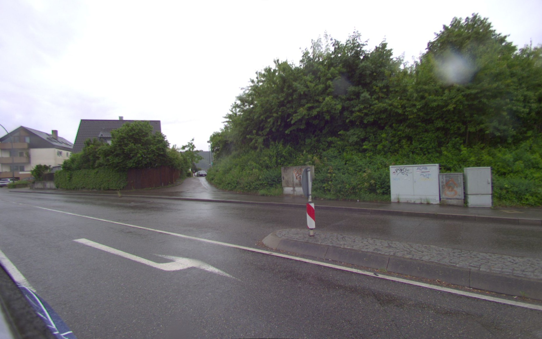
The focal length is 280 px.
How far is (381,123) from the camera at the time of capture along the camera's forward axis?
15.7 metres

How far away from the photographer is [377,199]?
41.0 ft

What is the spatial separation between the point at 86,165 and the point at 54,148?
4150 cm

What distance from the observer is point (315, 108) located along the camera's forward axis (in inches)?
647

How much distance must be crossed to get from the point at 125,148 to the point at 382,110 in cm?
1902

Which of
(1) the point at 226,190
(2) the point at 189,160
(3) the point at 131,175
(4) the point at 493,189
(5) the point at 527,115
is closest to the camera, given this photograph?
(4) the point at 493,189

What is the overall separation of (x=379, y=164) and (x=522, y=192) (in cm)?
533

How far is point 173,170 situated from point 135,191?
4.46 metres

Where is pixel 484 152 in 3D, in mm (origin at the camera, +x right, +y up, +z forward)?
(10143, 733, 13144)

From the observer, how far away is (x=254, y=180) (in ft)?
55.7

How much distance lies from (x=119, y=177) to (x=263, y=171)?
13.0m

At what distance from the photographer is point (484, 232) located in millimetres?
10298

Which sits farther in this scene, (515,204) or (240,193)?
(240,193)

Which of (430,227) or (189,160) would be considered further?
(189,160)

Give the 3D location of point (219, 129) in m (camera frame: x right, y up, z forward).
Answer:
(-5.44, 4.39, 32.64)

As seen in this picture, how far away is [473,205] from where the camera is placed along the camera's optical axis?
1048 centimetres

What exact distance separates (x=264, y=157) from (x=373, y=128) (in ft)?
22.9

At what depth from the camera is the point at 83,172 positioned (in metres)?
25.6

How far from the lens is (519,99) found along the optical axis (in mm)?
12420

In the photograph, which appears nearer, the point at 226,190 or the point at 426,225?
the point at 426,225

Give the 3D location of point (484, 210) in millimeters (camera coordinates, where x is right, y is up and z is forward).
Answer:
(7929, -1484, 10250)

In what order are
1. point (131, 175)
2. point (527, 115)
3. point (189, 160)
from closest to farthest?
point (527, 115) < point (131, 175) < point (189, 160)

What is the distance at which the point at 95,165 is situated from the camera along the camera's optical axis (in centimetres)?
2420
